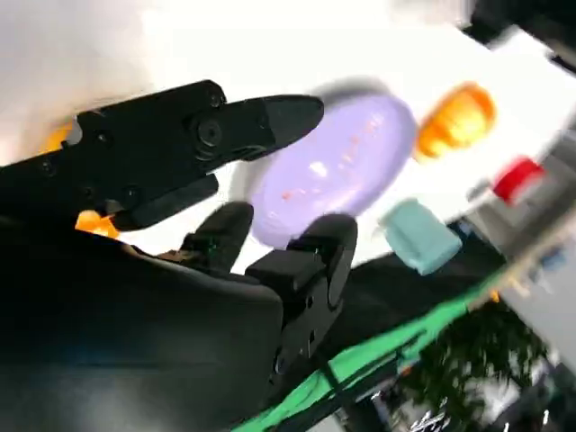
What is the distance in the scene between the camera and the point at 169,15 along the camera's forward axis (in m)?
0.189

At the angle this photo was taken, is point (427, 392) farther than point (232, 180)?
Yes

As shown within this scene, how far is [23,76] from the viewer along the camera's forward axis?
17.4 centimetres

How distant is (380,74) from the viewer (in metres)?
0.313

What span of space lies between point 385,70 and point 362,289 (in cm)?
72.7

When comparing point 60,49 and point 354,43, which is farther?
point 354,43

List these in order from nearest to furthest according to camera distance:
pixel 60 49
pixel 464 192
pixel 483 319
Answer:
pixel 60 49
pixel 464 192
pixel 483 319

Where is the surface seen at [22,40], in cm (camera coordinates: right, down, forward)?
(-12.5, -8.4, 16.4)

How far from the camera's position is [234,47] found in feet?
0.729

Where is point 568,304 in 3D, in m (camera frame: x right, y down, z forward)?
(1.567, 0.479, 1.953)

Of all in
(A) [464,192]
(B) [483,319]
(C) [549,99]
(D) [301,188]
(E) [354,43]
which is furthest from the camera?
(B) [483,319]

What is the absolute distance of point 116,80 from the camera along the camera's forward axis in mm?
198

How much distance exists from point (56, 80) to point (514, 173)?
80.4cm

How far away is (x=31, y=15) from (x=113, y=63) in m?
0.039

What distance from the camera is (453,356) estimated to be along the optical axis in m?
3.513

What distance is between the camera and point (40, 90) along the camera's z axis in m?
0.182

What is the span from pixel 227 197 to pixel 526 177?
67.0cm

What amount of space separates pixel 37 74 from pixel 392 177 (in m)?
0.351

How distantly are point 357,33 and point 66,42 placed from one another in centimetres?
19.6

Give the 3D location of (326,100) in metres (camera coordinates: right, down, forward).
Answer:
(0.033, -0.102, 0.302)

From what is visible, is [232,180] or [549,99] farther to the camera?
[549,99]

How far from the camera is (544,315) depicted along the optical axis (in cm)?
210.0

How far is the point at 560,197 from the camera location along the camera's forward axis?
168.8cm
